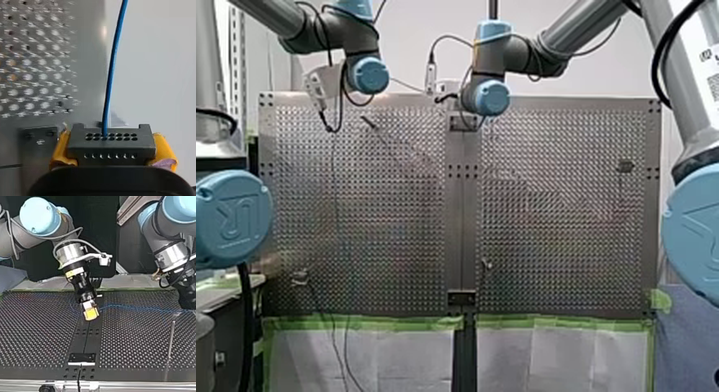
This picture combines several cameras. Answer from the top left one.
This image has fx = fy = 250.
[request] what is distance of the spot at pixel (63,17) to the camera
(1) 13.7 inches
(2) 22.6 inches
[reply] 1
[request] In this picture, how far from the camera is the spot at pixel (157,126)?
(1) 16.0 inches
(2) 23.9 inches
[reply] 1
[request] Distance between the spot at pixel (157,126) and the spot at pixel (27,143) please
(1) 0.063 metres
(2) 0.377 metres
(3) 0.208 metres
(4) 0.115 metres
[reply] 3
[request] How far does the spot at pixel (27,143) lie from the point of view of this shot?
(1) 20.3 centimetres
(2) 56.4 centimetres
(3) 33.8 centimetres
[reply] 3
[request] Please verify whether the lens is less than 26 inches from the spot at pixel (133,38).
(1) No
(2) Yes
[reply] 2
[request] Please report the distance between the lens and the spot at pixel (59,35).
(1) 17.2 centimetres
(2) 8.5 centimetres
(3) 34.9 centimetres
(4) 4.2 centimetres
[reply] 3
